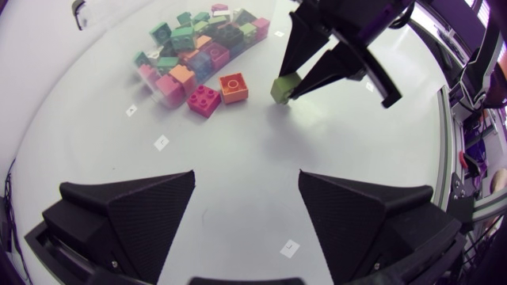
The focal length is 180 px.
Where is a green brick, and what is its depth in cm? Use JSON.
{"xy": [283, 87], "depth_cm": 19.1}
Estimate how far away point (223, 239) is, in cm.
16.5
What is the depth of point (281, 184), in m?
0.191
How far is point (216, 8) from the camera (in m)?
0.161
